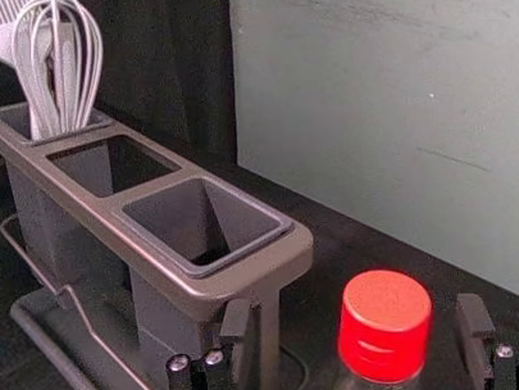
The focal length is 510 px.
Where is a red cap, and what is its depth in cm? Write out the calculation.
Pixel: (387, 308)
Endpoints: (378, 382), (390, 271)
Size in the image = √((390 − 378)² + (382 − 271)²) = 112 px
Real size ≈ 3.5 cm
Distance from the camera = focal length × real size / size in the image = 510 × 3.5 / 112 = 15.9 cm
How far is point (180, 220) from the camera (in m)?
0.248
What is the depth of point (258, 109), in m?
1.033
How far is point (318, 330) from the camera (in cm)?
38.8
